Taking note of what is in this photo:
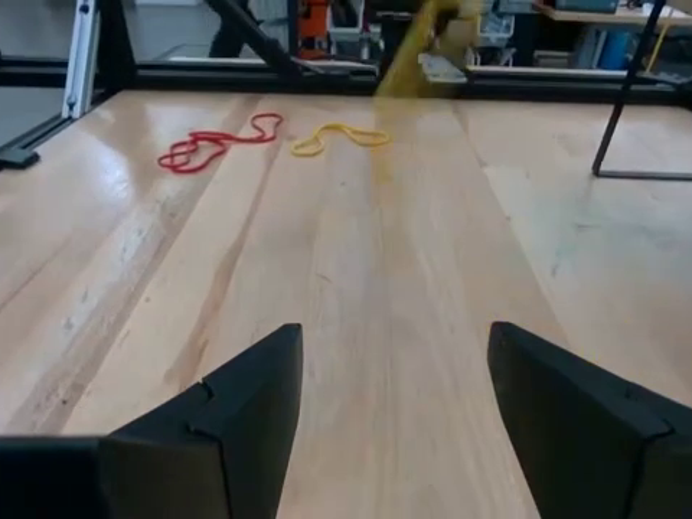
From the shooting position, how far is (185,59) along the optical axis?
65.2cm

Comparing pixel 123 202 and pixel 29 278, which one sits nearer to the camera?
pixel 29 278

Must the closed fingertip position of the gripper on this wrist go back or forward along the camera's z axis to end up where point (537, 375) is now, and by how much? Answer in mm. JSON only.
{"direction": "back", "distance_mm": 25}

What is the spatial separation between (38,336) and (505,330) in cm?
24.2

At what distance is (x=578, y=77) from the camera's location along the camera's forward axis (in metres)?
0.628

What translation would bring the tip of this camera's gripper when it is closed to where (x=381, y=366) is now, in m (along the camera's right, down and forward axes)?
(0.005, 0.033, 0.122)

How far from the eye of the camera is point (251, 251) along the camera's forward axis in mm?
311

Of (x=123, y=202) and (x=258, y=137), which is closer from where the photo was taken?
(x=123, y=202)

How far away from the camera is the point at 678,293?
0.928 feet

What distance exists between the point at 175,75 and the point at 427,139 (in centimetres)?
34.1

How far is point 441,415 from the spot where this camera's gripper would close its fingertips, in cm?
11.5

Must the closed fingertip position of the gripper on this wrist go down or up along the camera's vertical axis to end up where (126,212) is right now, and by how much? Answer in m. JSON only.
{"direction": "up", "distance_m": 0.055}

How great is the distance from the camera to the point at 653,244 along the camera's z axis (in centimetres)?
32.8

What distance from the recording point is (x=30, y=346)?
0.781ft

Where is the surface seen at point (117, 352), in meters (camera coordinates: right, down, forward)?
(-0.114, 0.047, 0.236)

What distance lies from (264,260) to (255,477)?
0.777ft

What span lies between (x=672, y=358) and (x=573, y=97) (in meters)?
0.463

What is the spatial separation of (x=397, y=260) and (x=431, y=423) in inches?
4.88

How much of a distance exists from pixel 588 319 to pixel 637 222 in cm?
13.8

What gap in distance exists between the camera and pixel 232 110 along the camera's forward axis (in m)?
0.548

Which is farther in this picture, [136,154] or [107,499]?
[136,154]

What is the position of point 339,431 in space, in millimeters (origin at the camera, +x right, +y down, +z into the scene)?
(-3, 74, 201)

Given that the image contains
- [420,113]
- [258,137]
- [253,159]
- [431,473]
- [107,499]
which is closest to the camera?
[107,499]

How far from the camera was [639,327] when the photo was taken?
25.7 cm

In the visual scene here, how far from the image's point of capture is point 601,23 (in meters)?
1.886

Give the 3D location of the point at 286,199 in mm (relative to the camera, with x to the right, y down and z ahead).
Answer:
(-47, -47, 372)

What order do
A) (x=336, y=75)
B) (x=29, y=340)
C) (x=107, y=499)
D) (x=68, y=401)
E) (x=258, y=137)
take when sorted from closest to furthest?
(x=107, y=499)
(x=68, y=401)
(x=29, y=340)
(x=258, y=137)
(x=336, y=75)
